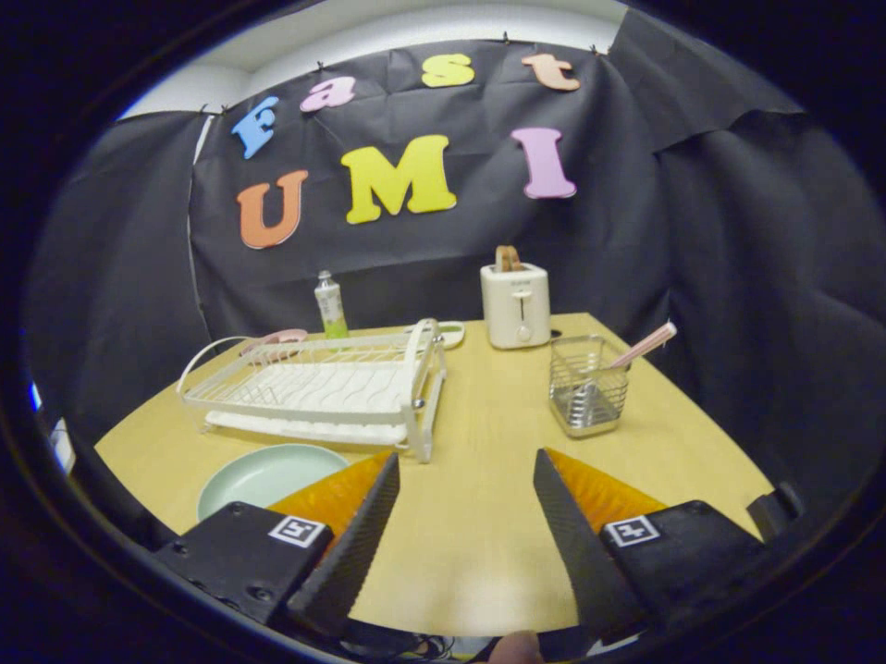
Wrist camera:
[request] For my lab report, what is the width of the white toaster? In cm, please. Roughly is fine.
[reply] 13 centimetres
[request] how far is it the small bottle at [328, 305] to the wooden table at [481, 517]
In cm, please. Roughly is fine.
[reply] 59 centimetres
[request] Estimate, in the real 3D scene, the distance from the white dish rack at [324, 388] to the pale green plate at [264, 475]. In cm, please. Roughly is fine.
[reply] 22 centimetres
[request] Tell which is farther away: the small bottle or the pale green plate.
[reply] The small bottle
